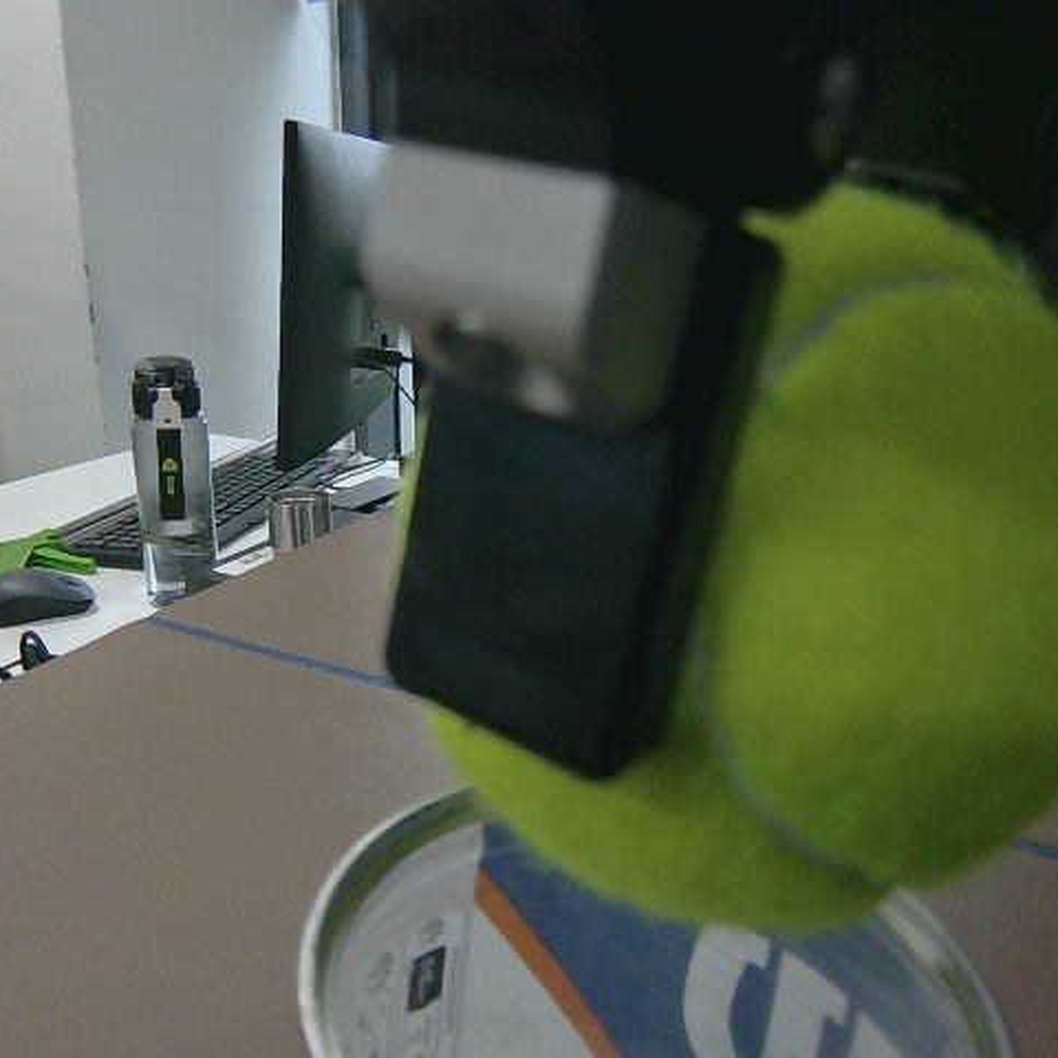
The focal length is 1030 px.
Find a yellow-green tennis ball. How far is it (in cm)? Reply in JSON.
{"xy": [920, 616], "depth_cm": 10.1}
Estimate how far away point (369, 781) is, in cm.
53.6
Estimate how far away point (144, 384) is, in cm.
98.1
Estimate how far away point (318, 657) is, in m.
0.680
